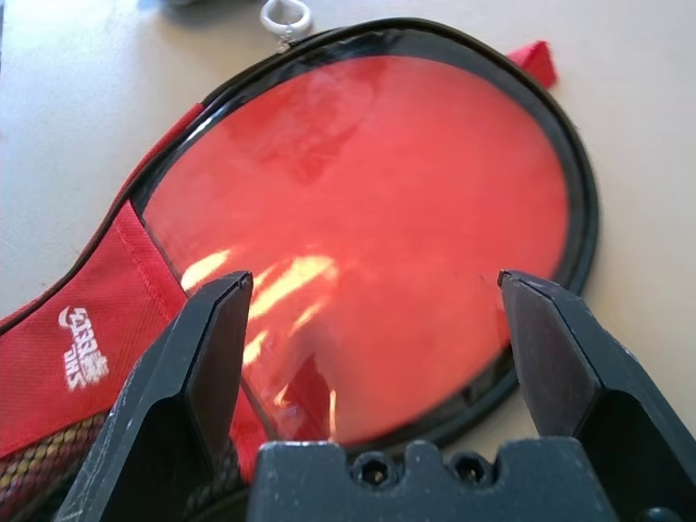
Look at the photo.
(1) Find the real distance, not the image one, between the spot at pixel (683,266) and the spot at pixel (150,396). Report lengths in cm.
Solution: 15.9 cm
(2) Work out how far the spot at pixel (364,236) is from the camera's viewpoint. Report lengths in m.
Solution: Estimated at 0.158 m.
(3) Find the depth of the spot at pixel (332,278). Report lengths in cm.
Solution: Close to 15.3 cm.
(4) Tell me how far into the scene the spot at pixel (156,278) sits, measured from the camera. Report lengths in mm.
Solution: Depth: 163 mm.
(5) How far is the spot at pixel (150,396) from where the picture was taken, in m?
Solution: That's 0.073 m.
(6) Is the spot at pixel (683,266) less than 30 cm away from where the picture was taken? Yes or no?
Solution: Yes
